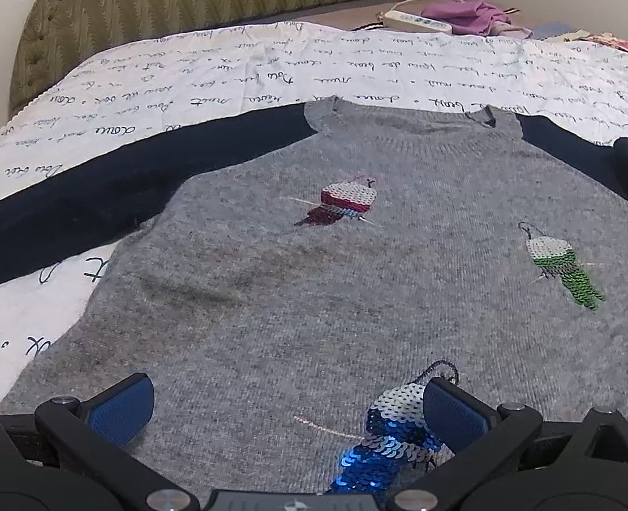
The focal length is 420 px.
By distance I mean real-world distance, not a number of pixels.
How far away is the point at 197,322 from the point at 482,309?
0.14 meters

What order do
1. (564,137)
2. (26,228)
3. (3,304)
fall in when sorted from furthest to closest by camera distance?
(564,137)
(26,228)
(3,304)

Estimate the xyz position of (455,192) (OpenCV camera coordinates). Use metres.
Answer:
(0.101, -0.045, 0.286)

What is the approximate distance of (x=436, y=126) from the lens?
35.8 cm

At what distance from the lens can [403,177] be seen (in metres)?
0.30

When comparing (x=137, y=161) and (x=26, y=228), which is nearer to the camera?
(x=26, y=228)

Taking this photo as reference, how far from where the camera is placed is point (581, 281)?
0.705ft

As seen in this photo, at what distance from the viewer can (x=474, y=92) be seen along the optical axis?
44.8 cm

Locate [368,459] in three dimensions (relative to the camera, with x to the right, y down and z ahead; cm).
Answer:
(2.1, 7.6, 14.3)

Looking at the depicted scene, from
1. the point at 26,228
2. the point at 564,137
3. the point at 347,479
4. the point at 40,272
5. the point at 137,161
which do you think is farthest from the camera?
the point at 564,137

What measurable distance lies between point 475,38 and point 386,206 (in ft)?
1.96

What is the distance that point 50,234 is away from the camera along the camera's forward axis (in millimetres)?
254

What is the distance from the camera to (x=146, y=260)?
0.20 metres

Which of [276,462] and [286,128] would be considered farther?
[286,128]

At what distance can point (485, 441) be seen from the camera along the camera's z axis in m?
0.08

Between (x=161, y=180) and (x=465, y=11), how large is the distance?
0.97m

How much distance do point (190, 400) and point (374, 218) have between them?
157 millimetres

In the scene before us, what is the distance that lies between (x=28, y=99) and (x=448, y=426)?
3.216 feet

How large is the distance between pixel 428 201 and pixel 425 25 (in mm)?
797

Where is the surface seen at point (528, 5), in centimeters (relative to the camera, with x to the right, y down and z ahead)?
(109.0, -126.9, 164.9)

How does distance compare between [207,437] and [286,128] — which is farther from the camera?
[286,128]

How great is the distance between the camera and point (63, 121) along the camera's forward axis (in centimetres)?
42.3

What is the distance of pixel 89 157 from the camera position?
1.136ft
